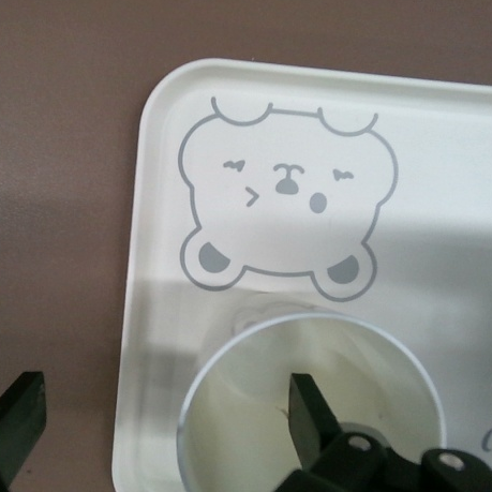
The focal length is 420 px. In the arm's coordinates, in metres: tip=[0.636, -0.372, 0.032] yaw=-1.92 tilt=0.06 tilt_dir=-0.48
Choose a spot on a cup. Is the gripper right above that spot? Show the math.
Cup: pixel (236, 446)
Spot straight below the gripper: (171, 366)
Offset right in the picture ≈ 0.029 m
Offset up in the picture ≈ -0.030 m
Picture right, in the arm's axes = (cos(yaw), sin(yaw)) = (cos(-1.92), sin(-1.92)) = (-0.342, -0.940)
Picture up, in the arm's axes = (-sin(yaw), cos(yaw)) = (0.940, -0.342)
Move = offset right × picture right + offset up × picture up = 0.029 × (-0.342, -0.940) + (-0.030) × (0.940, -0.342) = (-0.038, -0.017) m
Goal = tip + move = (0.636, -0.372) + (-0.038, -0.017) = (0.598, -0.389) m
Length of the move = √((-0.038)² + (-0.017)²) = 0.042 m
Lined up (within 0.02 m)? 0.042 ≥ 0.02, so no
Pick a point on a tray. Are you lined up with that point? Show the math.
Tray: pixel (367, 196)
Spot straight below the gripper: (171, 366)
Offset right in the picture ≈ 0.096 m
Offset up in the picture ≈ 0.079 m
Picture right, in the arm's axes = (cos(yaw), sin(yaw)) = (cos(-1.92), sin(-1.92)) = (-0.342, -0.940)
Picture up, in the arm's axes = (-sin(yaw), cos(yaw)) = (0.940, -0.342)
Move = offset right × picture right + offset up × picture up = 0.096 × (-0.342, -0.940) + 0.079 × (0.940, -0.342) = (0.041, -0.117) m
Goal = tip + move = (0.636, -0.372) + (0.041, -0.117) = (0.677, -0.489) m
Length of the move = √(0.041² + (-0.117)²) = 0.124 m
Lined up (within 0.02 m)? 0.124 ≥ 0.02, so no
